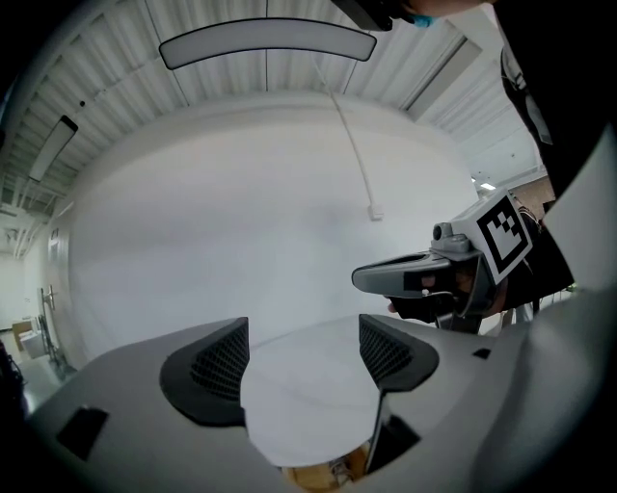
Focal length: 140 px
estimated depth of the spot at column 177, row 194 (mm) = 673
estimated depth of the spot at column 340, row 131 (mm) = 882
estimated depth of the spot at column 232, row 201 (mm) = 722
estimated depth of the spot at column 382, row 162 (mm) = 904
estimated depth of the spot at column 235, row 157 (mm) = 748
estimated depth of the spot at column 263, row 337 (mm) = 675
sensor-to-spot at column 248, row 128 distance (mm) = 780
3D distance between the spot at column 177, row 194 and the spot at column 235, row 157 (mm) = 417
